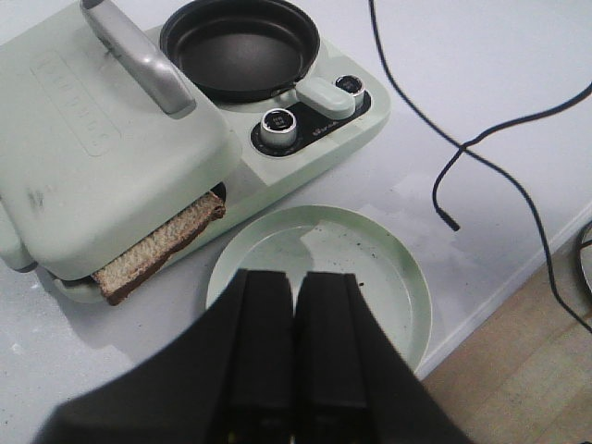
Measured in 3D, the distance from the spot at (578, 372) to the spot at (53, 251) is 1.24 metres.
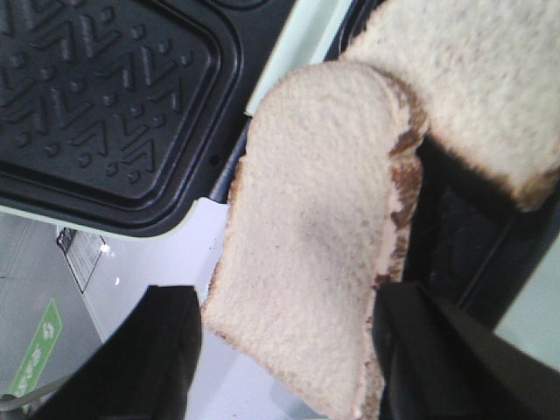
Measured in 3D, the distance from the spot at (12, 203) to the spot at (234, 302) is 0.11 metres.
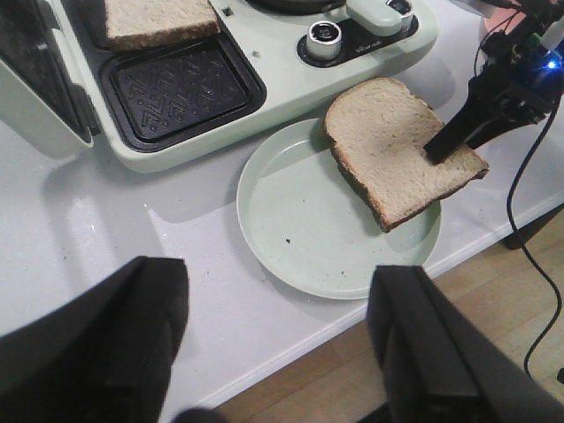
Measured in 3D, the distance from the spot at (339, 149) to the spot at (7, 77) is 0.27 metres.
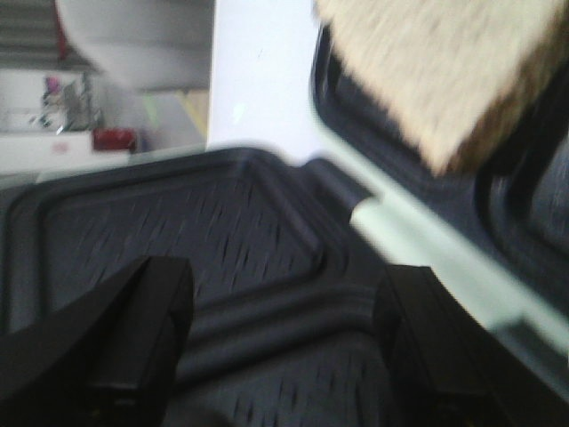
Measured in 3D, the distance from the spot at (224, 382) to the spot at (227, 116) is 0.44 metres.
